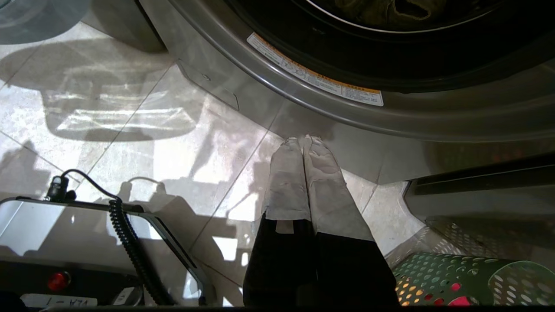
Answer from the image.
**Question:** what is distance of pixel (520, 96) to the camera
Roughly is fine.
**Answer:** 11 inches.

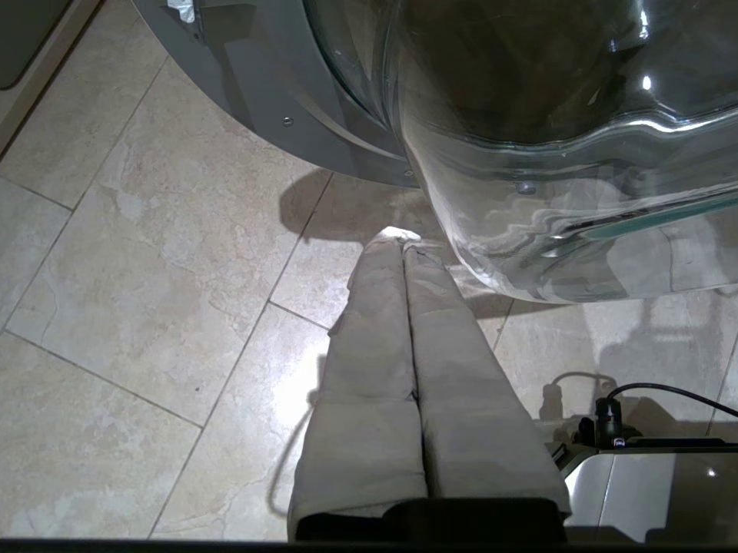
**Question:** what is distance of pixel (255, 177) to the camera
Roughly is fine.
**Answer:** 30 inches.

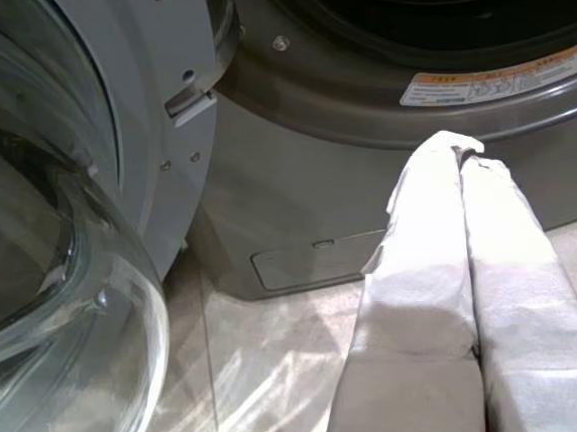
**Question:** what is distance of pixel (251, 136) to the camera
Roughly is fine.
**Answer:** 22 inches.

